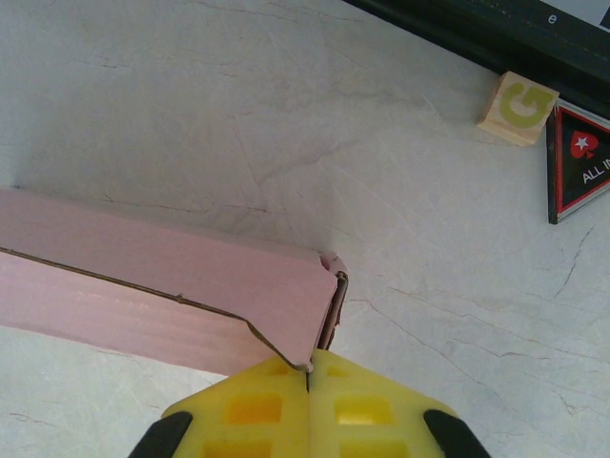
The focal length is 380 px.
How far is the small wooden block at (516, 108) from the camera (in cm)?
20.0
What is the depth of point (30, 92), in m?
0.226
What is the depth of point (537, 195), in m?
0.216
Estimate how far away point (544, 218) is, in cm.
21.8
